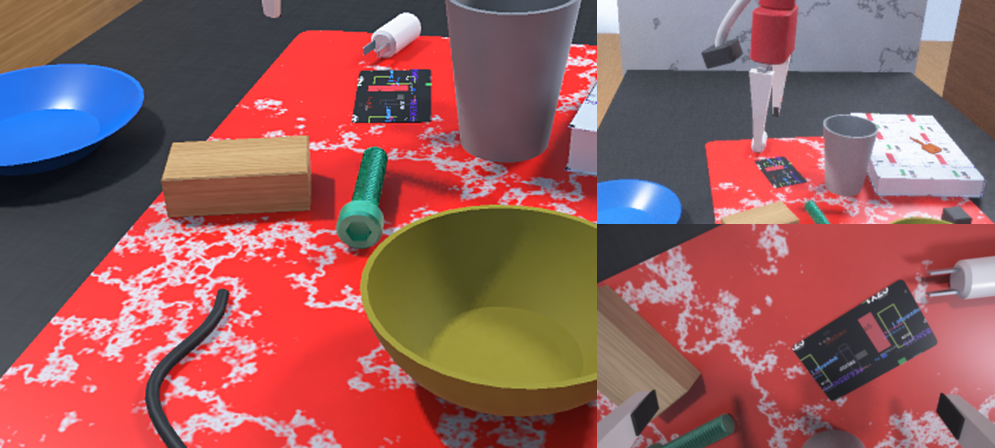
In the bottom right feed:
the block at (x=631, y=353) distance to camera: 16.9cm
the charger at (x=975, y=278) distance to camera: 15.1cm
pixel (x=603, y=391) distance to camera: 18.0cm
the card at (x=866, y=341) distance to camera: 18.9cm
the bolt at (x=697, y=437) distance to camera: 20.2cm
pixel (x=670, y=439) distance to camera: 22.6cm
